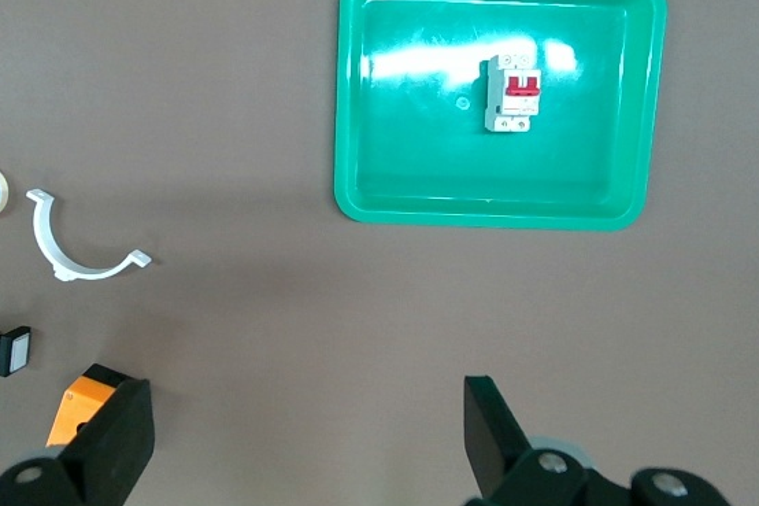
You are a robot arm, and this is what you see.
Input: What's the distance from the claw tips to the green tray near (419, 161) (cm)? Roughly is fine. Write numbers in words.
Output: Forty-four centimetres.
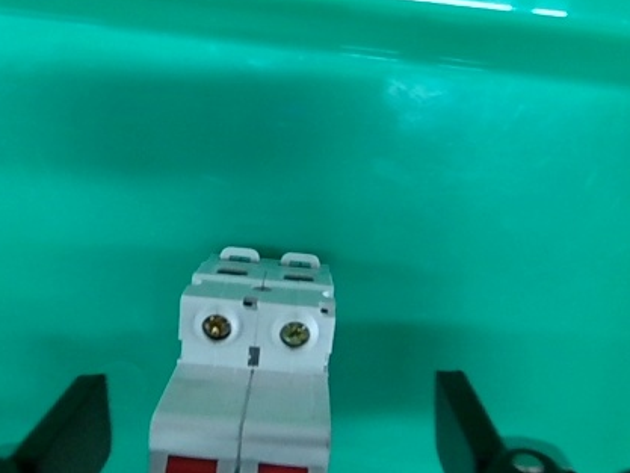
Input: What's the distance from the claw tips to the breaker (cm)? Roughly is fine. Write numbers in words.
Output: Four centimetres.
